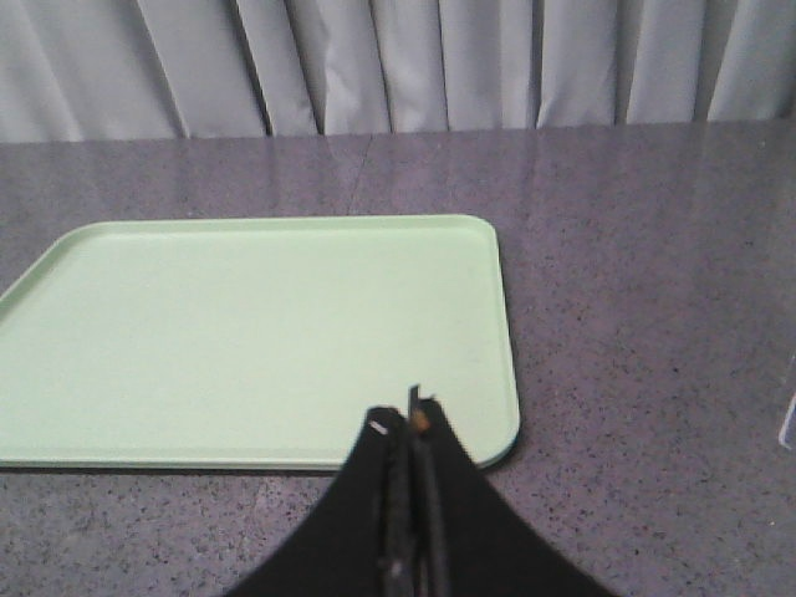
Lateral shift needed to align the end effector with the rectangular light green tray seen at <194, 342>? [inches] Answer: Left by 5.5 in.
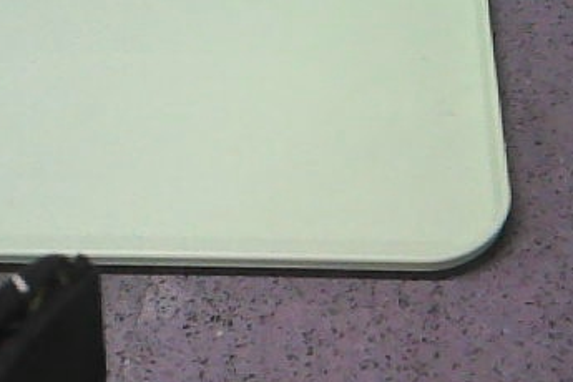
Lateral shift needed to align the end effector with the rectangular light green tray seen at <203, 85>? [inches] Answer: Left by 2.7 in.
